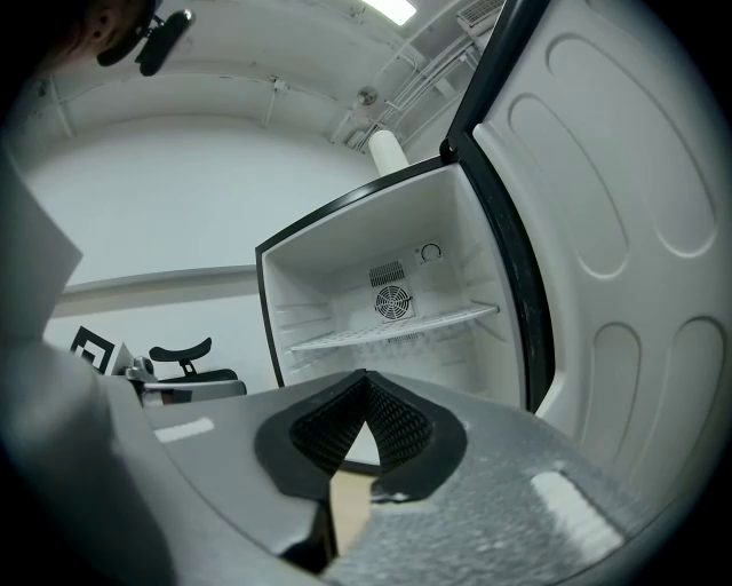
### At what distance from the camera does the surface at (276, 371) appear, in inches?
Close to 11.4 in.

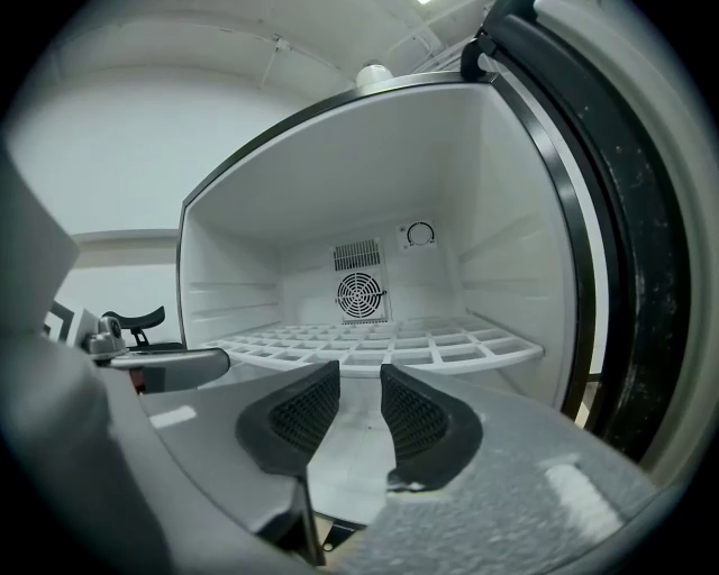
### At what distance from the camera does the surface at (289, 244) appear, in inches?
Close to 13.7 in.

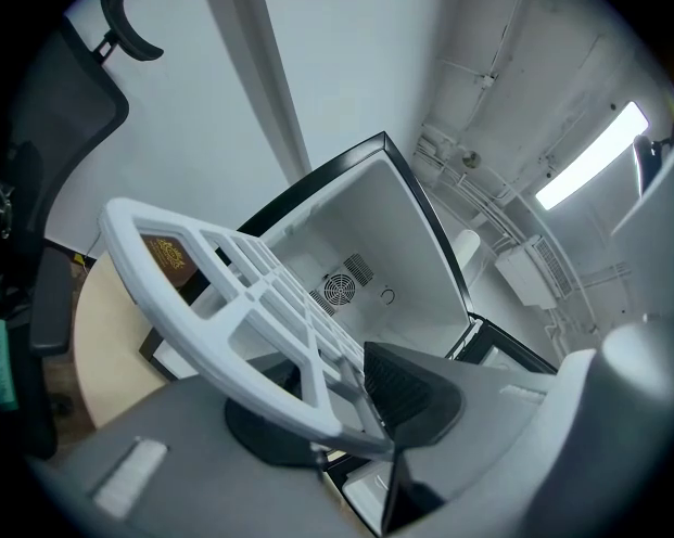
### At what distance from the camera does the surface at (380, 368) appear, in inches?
Close to 3.1 in.

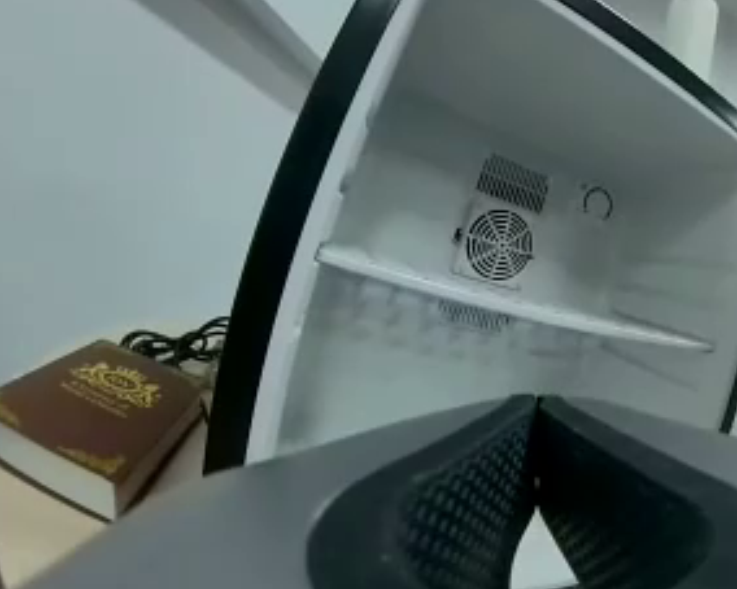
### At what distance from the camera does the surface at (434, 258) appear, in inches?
Close to 16.4 in.

